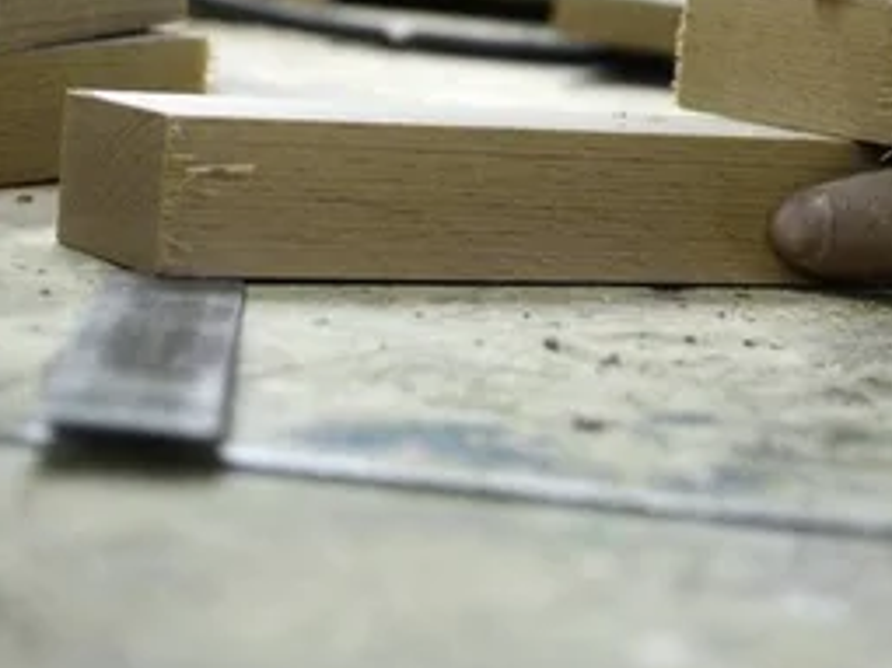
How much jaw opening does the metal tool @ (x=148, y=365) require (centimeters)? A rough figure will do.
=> 3 centimetres
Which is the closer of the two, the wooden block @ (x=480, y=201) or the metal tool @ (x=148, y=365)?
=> the metal tool
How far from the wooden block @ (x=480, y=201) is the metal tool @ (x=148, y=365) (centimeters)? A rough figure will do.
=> 11 centimetres
